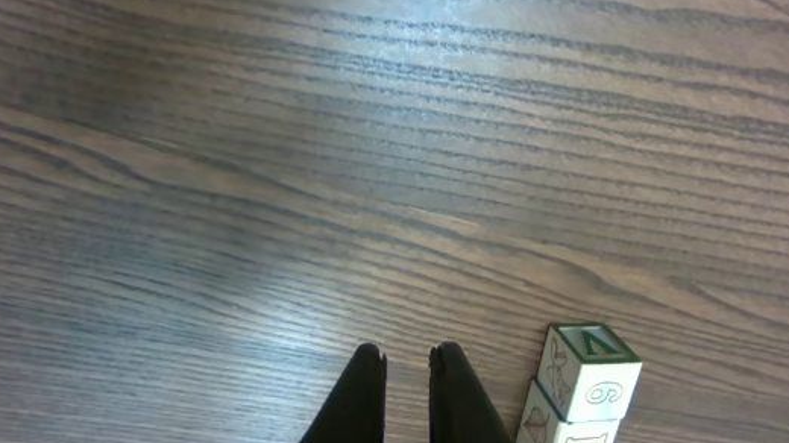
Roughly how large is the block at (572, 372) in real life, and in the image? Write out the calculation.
Real size ≈ 4.4 cm
Edges: (537, 372), (639, 372)
Size in pixels = 639 − 537 = 102 px
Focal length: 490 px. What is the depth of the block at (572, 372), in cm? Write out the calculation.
Depth = focal length × real size / size in pixels = 490 × 4.4 / 102 = 21.1 cm
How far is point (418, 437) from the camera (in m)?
0.24
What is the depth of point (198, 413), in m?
0.21
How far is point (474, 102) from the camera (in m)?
0.19
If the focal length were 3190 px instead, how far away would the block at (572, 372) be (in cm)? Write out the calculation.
Depth = focal length × real size / size in pixels = 3190 × 4.4 / 102 = 137.6 cm
